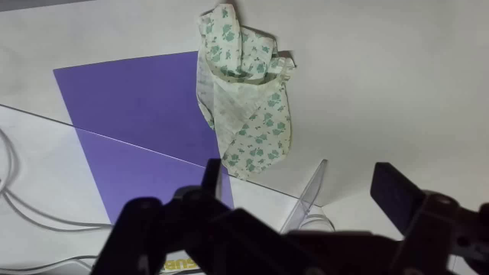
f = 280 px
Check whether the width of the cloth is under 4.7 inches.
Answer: nope
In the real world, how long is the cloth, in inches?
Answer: 11.0
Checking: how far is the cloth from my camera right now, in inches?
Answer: 18.5
